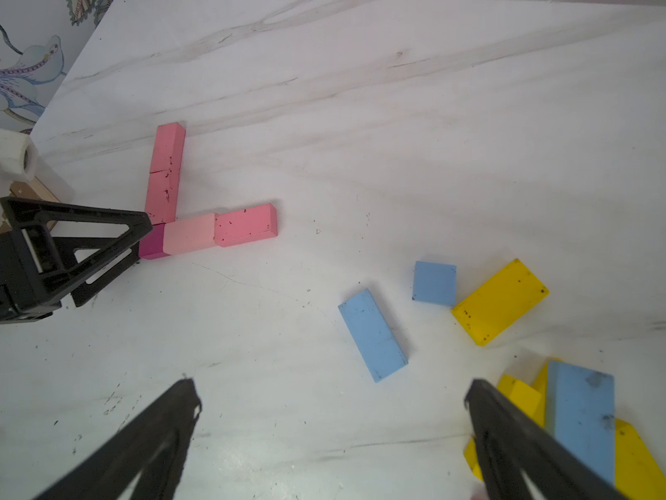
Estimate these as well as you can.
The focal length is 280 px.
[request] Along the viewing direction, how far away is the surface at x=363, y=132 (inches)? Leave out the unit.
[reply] 11.2
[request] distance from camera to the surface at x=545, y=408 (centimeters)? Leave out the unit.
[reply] 18.3
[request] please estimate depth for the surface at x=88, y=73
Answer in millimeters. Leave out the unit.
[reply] 409
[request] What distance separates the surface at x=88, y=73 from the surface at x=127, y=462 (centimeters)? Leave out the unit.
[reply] 55.5
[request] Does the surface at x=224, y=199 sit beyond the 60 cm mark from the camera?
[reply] no
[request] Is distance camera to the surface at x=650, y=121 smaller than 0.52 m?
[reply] yes
